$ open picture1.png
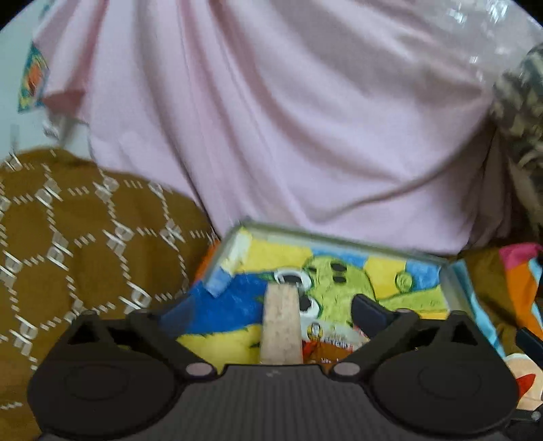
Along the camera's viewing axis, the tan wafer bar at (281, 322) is 22.1 cm out.
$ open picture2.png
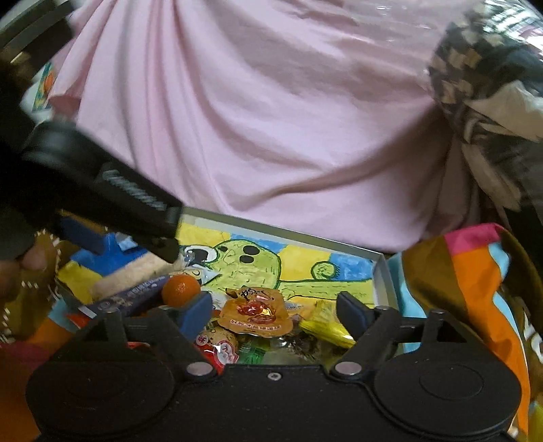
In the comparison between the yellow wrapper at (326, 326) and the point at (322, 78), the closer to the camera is the yellow wrapper at (326, 326).
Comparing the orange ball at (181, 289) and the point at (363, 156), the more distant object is the point at (363, 156).
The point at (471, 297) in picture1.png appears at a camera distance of 26.7 cm.
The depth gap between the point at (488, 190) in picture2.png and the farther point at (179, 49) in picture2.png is 9.8 cm.
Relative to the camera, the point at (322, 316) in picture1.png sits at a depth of 28.2 cm.
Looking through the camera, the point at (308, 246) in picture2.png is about 37.5 cm away.
